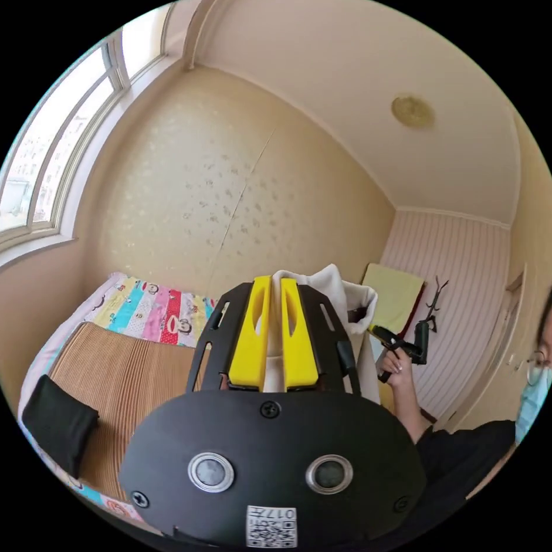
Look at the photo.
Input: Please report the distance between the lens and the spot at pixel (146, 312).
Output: 113 centimetres.
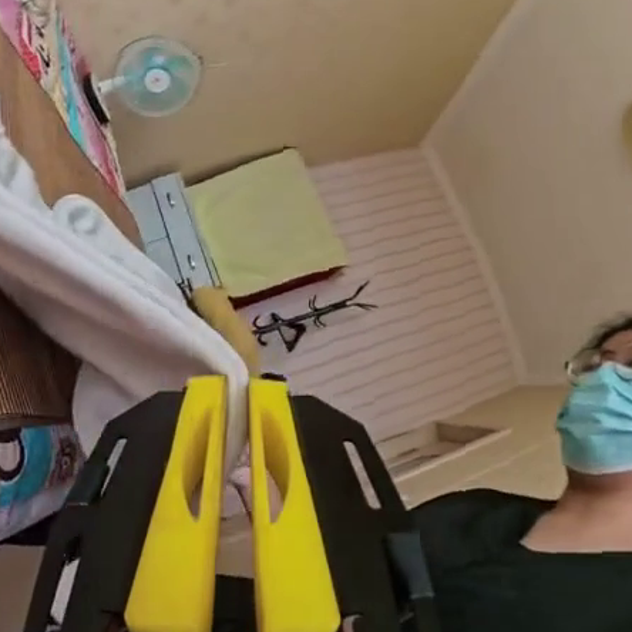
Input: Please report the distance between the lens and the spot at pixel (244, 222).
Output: 311 centimetres.
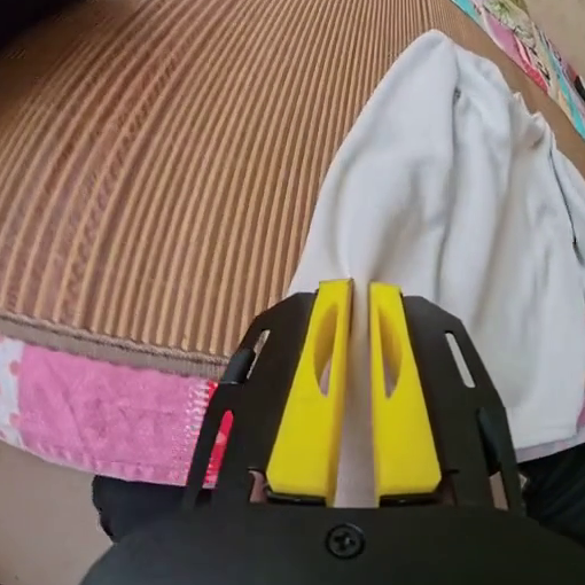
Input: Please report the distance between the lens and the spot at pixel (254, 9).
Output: 37 centimetres.
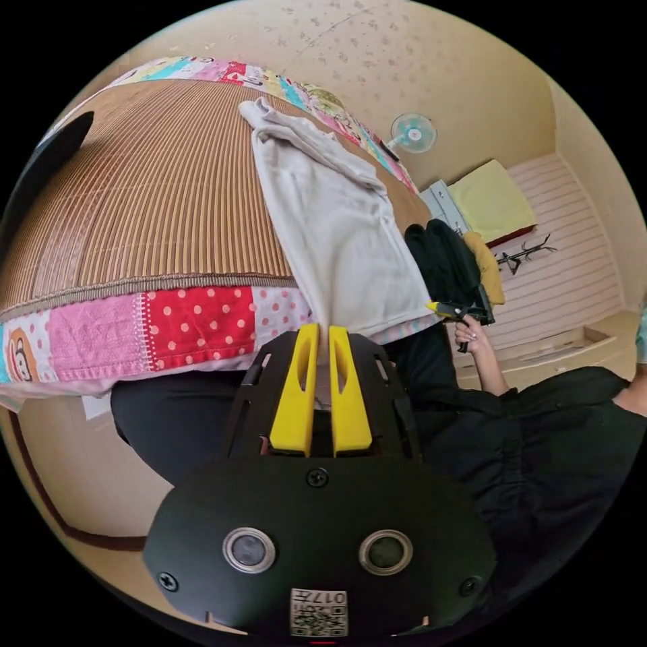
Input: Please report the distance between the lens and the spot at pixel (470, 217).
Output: 193 centimetres.
